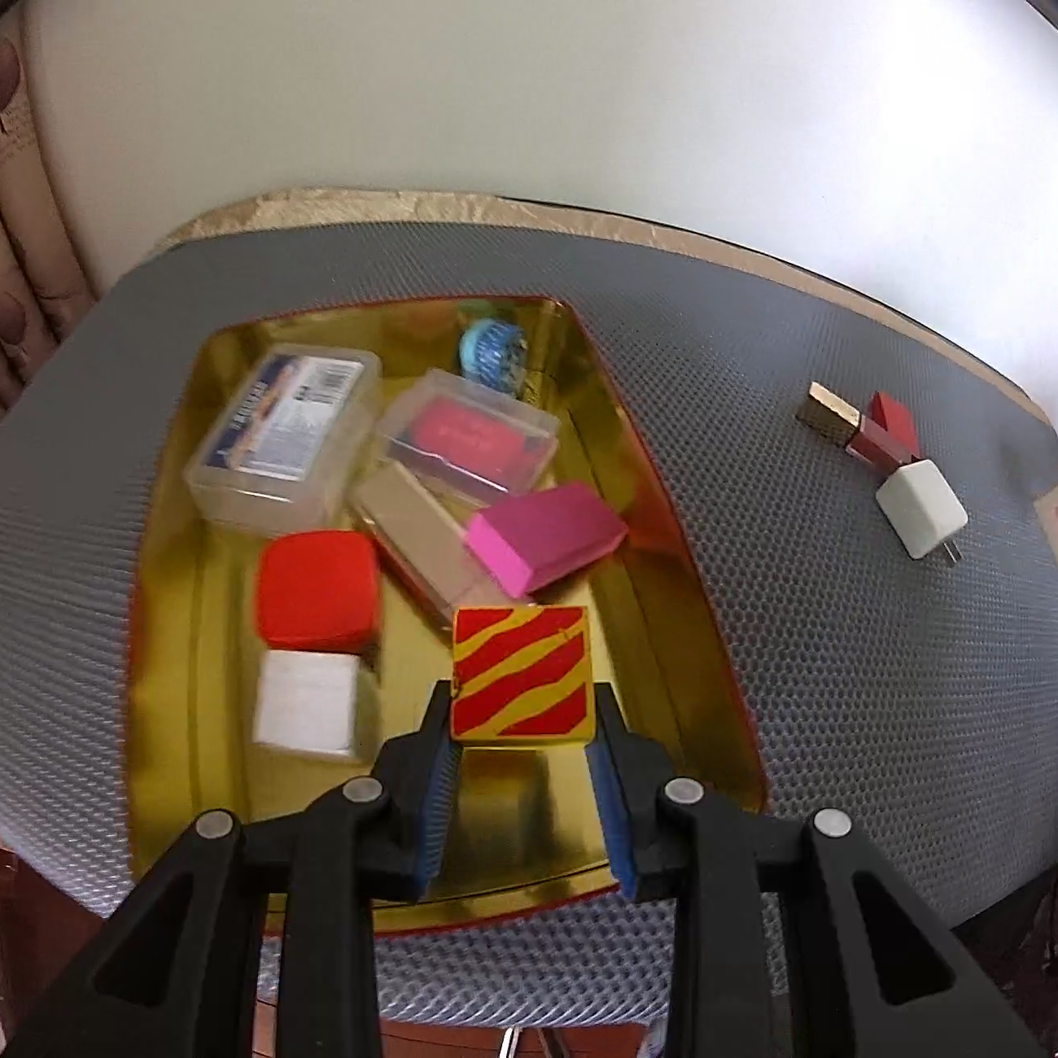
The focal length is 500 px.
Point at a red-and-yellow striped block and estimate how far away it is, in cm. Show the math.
Location: (523, 676)
Opposite edges: (452, 677), (591, 674)
Span in pixels = sqrt((591 - 452)^2 + (677 - 674)^2) = 139 px
Actual span: about 2.9 cm
Distance = focal length * actual span / span in pixels = 500 * 2.9 / 139 = 10.4 cm
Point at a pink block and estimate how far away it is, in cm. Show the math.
Location: (544, 538)
Opposite edges: (524, 494), (568, 576)
Span in pixels = sqrt((568 - 524)^2 + (576 - 494)^2) = 93 px
Actual span: about 3.3 cm
Distance = focal length * actual span / span in pixels = 500 * 3.3 / 93 = 17.7 cm
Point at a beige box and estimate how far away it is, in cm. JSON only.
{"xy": [417, 538], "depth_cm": 17.3}
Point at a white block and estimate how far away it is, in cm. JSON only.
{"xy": [308, 709], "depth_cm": 12.8}
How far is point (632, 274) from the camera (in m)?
0.33
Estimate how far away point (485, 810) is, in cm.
15.1
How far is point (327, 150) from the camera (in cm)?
34.5
